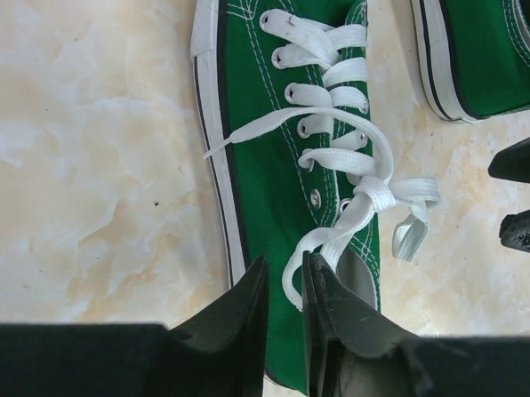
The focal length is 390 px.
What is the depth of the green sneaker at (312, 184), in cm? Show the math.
Actual size ≈ 8.5 cm
Edge pixels: (219, 202), (393, 170)
Apparent size = √((393 − 219)² + (202 − 170)²) = 177 px
Distance from the camera = focal length × actual size ÷ apparent size = 390 × 8.5 ÷ 177 = 18.7 cm
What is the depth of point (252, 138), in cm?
17.6
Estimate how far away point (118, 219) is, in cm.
18.3
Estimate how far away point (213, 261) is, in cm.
20.7
